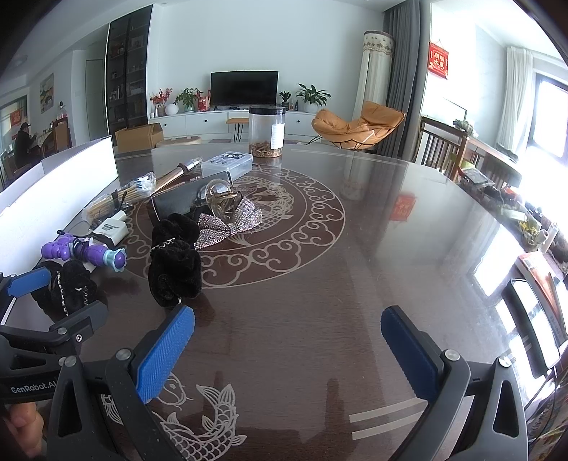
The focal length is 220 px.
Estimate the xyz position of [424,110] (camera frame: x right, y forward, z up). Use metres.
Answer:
(1.550, 1.846, 1.366)

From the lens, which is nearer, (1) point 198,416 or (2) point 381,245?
(1) point 198,416

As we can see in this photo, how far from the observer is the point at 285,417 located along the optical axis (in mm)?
104

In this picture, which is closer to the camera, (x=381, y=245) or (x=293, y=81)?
(x=381, y=245)

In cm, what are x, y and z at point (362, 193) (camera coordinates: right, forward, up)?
(14.2, 38.1, 6.8)

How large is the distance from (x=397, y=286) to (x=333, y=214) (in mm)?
142

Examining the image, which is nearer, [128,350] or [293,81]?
[128,350]

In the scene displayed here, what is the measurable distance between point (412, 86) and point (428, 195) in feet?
7.734

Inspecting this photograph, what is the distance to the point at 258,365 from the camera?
135 millimetres

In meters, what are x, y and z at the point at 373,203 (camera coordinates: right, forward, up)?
(0.152, 0.353, 0.047)

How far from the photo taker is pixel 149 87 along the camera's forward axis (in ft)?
7.318

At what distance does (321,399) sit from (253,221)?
196 mm

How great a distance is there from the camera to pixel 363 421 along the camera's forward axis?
100 millimetres

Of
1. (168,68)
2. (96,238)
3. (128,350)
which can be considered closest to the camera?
(128,350)

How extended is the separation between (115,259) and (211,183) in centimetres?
13.1

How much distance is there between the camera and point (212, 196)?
229 millimetres

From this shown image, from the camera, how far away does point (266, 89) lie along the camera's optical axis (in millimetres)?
2509

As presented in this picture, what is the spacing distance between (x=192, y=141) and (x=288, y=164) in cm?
252.7

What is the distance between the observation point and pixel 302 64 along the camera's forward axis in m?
2.334

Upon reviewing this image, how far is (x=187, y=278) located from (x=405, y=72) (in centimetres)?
290.0

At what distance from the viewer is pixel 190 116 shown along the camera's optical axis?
2516 millimetres

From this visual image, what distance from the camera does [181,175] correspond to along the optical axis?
37.9 cm

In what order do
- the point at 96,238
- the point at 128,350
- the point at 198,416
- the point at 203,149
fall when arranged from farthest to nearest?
1. the point at 203,149
2. the point at 96,238
3. the point at 198,416
4. the point at 128,350
